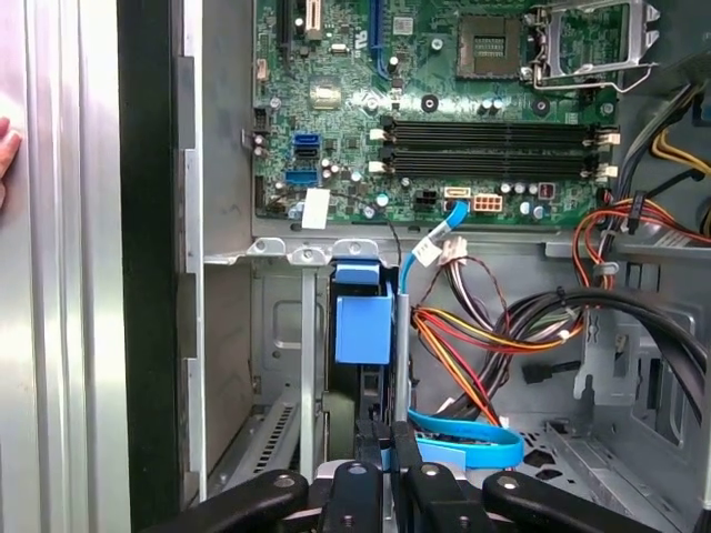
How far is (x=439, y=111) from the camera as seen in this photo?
29.5 centimetres

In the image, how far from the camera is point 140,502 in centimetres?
16.1

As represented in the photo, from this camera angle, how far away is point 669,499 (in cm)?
23.2

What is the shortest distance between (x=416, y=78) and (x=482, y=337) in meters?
0.18

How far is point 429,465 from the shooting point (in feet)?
0.39

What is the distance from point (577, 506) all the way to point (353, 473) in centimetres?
5.2

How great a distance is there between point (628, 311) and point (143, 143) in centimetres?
24.5

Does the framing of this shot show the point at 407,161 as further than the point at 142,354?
Yes

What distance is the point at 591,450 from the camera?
0.957 feet

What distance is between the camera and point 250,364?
32.1cm

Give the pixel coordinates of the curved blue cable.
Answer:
(467, 450)

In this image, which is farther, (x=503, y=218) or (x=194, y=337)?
(x=503, y=218)

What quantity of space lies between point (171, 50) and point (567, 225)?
0.26 m

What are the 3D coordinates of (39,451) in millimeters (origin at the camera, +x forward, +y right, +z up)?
(347, -253, -143)

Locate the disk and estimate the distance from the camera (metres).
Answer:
(363,317), 0.168 metres

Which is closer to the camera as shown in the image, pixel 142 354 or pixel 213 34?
pixel 142 354

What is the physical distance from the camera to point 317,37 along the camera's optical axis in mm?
288

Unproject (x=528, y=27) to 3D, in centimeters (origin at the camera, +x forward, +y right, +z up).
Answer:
(28.7, 11.4, 16.2)

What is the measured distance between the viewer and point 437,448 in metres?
0.18
